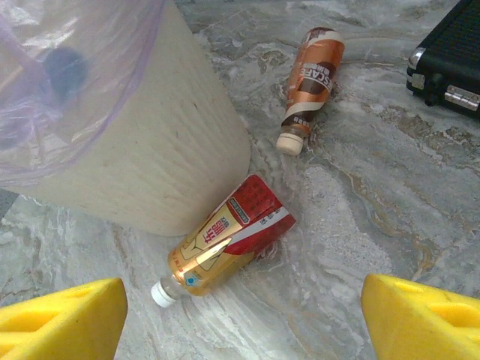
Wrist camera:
<question>Looking at the frame, which way is the orange-brown bottle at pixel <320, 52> from the white cap at pixel <289, 144>, up or down?</question>
<answer>Up.</answer>
<question>If you had to move the orange-brown bottle by hand to line it up with the gripper, which sideways direction in the image would you move it?</question>
<answer>Left.</answer>
<question>Hey, can you tell whether the white cap at pixel <289, 144> is left or right of the gripper in this picture?</question>
<answer>Right.</answer>
